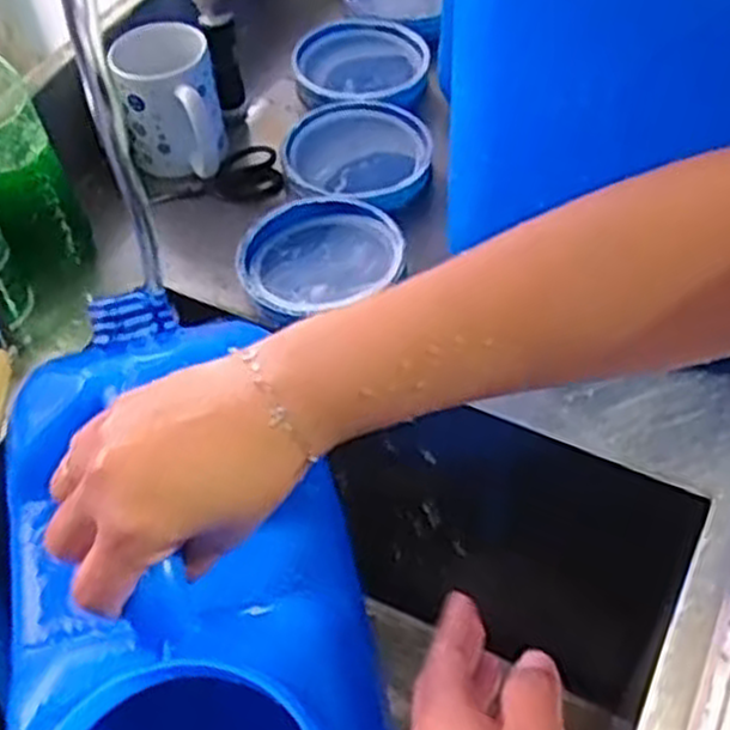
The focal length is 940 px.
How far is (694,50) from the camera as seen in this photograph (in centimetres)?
48.7

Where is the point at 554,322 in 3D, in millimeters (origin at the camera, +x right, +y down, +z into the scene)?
(71, -16, 355)

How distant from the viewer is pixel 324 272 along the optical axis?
690 mm

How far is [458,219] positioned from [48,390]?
0.302 metres

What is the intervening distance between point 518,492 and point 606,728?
218 mm

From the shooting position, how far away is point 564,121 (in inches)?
21.54

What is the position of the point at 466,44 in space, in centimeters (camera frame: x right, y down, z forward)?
(5.7, -18.2, 53.8)

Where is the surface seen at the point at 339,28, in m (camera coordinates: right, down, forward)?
(-0.024, -0.314, 0.875)

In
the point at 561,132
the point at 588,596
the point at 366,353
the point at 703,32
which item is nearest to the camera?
the point at 366,353

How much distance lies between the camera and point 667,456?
1.980 feet

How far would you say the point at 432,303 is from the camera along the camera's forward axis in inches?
14.07

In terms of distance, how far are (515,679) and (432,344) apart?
0.126m

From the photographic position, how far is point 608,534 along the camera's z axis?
2.687 feet

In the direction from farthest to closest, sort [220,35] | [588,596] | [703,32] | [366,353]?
[588,596], [220,35], [703,32], [366,353]

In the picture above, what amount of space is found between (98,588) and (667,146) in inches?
15.29

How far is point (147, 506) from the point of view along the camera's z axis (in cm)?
35.5

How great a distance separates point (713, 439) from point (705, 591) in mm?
111

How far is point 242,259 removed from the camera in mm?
683

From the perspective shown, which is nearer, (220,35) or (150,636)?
(150,636)

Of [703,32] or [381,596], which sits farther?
[381,596]

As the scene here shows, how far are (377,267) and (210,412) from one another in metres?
0.331

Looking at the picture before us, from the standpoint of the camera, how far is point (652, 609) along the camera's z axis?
823 millimetres

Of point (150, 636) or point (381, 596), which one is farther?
point (381, 596)
